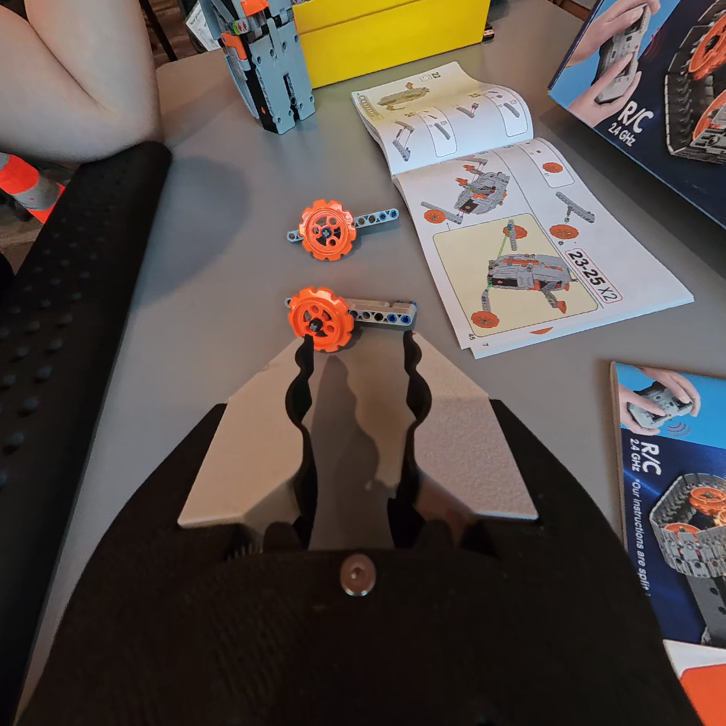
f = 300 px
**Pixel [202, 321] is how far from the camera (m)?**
0.219

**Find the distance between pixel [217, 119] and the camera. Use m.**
0.382

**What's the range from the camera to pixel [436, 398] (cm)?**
9.4

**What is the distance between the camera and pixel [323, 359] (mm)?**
188

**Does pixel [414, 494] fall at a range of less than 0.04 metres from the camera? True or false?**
False

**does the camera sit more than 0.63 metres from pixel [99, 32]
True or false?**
False

